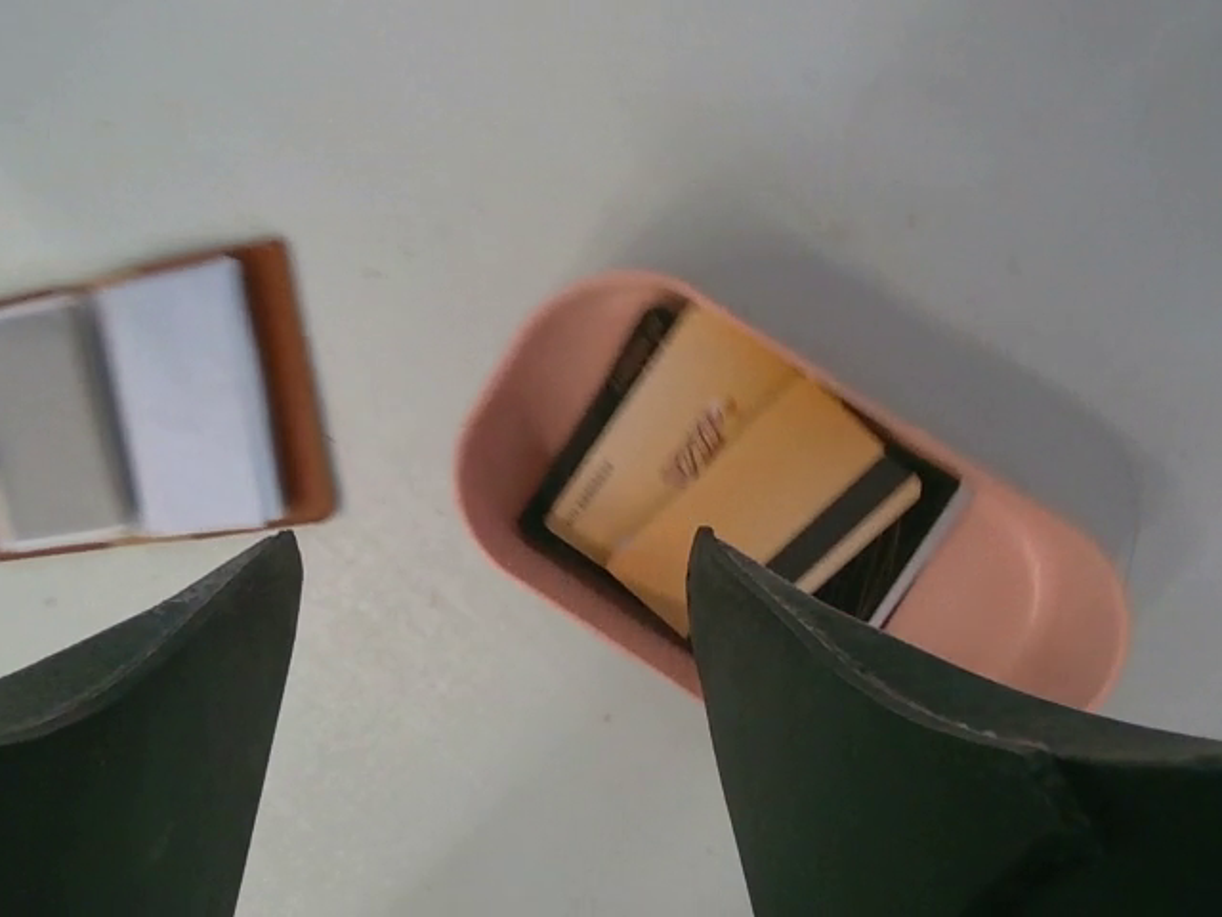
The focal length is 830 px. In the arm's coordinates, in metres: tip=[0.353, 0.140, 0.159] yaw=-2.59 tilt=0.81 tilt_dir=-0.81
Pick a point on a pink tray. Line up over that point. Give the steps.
Pink tray: pixel (1012, 606)
Spot straight below the gripper: (572, 473)
Gap right in the image ~ 0.137 m
Gap up in the image ~ -0.039 m
Image right, in the arm's axes = (cos(yaw), sin(yaw)) = (cos(-2.59), sin(-2.59)) = (-0.852, -0.524)
Image up, in the arm's axes = (-sin(yaw), cos(yaw)) = (0.524, -0.852)
Move = gap right * image right + gap up * image up = 0.137 * (-0.852, -0.524) + (-0.039) * (0.524, -0.852) = (-0.137, -0.039) m
Goal = tip + move = (0.353, 0.140) + (-0.137, -0.039) = (0.216, 0.101) m
Length of the move = sqrt((-0.137)**2 + (-0.039)**2) = 0.142 m
Lined up before the move (within 0.02 m)? 0.142 >= 0.02, so no
